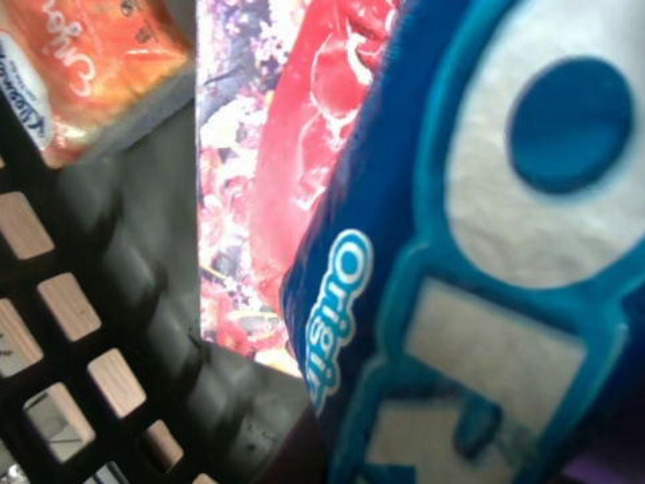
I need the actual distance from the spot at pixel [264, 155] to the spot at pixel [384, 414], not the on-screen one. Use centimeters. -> 5.5 centimeters
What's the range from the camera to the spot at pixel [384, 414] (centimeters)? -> 6.2 centimeters
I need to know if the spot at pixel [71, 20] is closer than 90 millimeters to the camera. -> No
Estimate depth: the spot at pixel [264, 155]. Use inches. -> 3.6 inches
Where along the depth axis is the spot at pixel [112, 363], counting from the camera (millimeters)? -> 183 millimeters
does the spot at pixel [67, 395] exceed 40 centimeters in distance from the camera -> No
